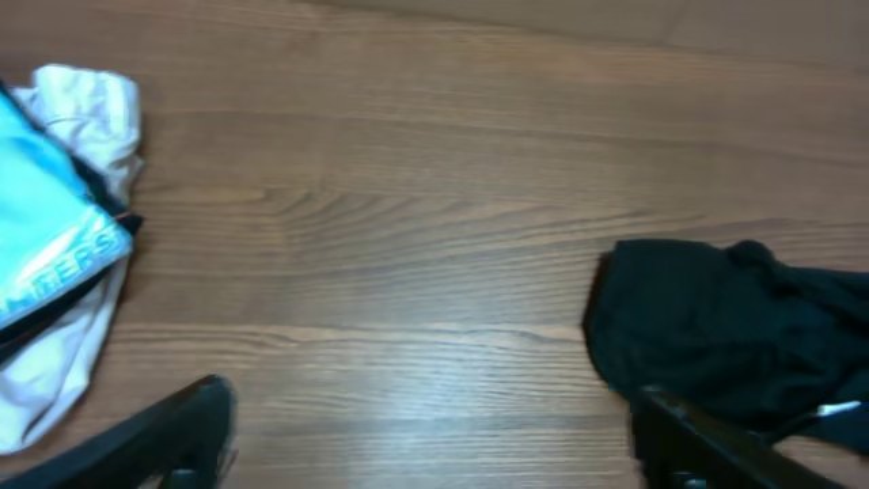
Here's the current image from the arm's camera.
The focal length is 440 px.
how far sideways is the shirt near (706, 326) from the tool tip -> Right by 233 millimeters.
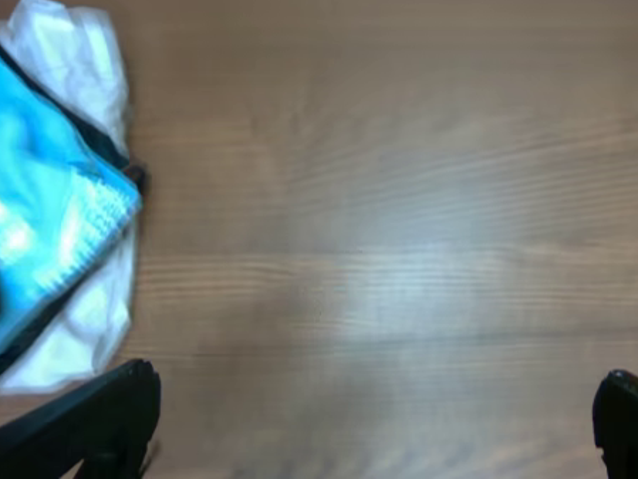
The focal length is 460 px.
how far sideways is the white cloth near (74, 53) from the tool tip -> Left by 229 millimeters.
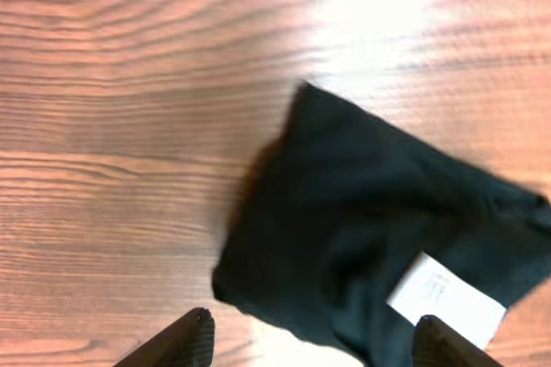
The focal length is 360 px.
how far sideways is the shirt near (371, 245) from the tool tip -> Right by 40 millimeters.
